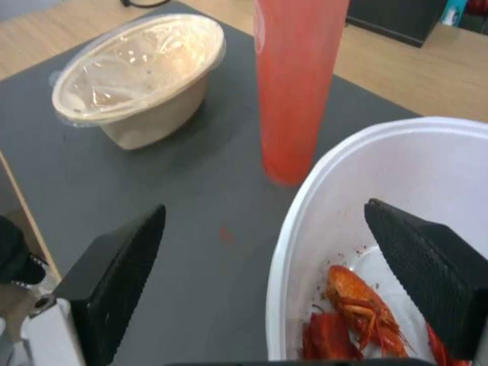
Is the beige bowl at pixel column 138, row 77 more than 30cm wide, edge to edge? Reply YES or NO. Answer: NO
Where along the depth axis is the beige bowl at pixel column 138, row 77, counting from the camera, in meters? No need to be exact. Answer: It's roughly 0.34m from the lens.
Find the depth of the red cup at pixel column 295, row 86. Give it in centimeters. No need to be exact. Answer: 20cm or so.
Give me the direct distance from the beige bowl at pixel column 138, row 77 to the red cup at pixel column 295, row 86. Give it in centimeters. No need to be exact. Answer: Somewhere around 24cm.
